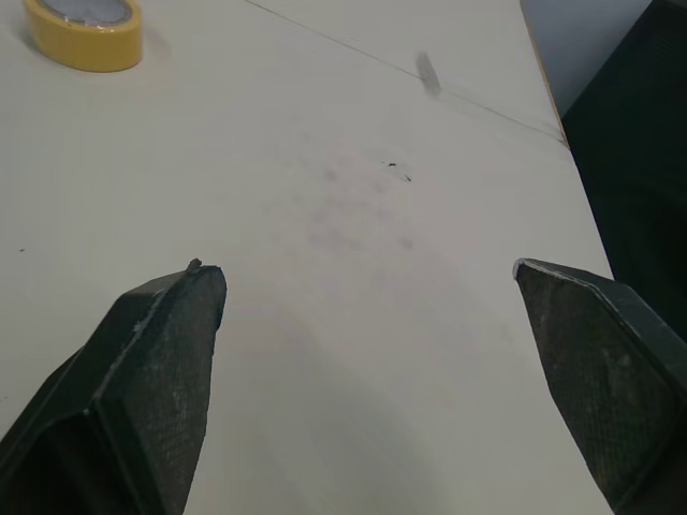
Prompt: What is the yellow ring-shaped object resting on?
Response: It is resting on the white tabletop.

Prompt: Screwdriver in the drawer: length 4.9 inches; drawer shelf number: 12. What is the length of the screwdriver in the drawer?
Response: The screwdriver in the drawer is 4.9 inches long.

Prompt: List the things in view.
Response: Yellow tape roll, white tabletop, two dark gripper fingers

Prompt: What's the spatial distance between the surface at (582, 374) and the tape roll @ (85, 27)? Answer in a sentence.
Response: Between the surface at (582, 374) and the tape roll @ (85, 27), the distance is 24.3 cm.

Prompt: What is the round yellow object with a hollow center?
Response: It is a roll of tape.

